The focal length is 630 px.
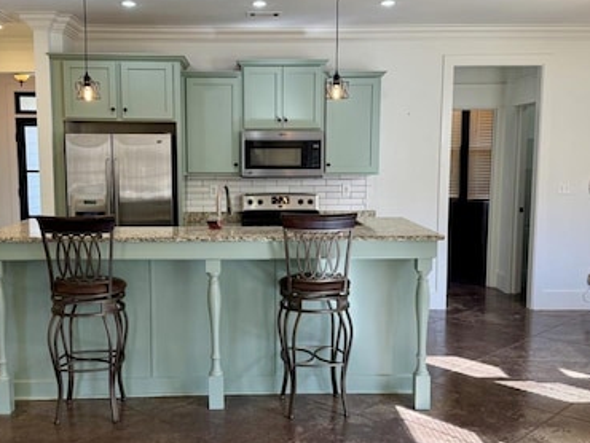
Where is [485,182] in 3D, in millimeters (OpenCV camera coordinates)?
(2381, -484, 8125)

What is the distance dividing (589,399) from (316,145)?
9.70ft

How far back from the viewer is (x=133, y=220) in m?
5.30

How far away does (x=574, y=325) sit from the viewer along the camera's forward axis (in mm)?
5603

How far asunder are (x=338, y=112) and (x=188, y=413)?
10.4 feet

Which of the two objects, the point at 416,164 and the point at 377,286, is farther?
the point at 416,164

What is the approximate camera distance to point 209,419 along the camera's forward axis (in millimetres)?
3444

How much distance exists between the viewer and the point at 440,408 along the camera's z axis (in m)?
3.68

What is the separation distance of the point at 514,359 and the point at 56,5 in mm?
4369

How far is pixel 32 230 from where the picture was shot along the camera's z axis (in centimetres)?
369

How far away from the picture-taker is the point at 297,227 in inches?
131

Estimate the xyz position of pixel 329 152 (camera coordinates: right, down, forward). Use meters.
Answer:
(0.30, -0.62, 5.75)

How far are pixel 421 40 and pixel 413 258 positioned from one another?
10.00 ft

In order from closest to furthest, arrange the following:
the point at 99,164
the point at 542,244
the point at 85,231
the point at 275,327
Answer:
the point at 85,231 → the point at 275,327 → the point at 99,164 → the point at 542,244

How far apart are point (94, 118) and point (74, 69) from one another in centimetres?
43

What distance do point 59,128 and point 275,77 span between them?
1.92 meters

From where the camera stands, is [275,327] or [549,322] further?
[549,322]

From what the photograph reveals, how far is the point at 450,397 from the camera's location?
12.6 feet

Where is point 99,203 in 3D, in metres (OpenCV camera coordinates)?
(-1.64, -0.15, 5.23)

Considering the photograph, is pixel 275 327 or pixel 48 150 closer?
pixel 275 327

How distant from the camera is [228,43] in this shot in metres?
5.92

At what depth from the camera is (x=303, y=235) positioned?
3427mm

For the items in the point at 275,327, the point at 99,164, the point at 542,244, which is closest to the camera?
the point at 275,327
